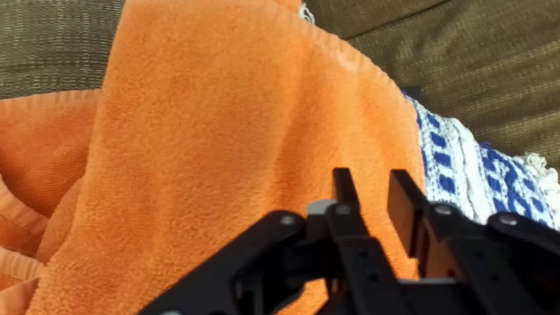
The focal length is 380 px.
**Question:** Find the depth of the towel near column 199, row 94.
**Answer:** around 20.6 centimetres

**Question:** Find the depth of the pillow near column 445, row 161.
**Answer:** around 30.2 centimetres

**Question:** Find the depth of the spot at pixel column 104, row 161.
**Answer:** around 21.1 centimetres

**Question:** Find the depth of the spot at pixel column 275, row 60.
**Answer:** around 21.6 centimetres

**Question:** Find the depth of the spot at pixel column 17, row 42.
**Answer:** around 35.2 centimetres

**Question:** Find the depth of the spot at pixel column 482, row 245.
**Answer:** around 9.9 centimetres

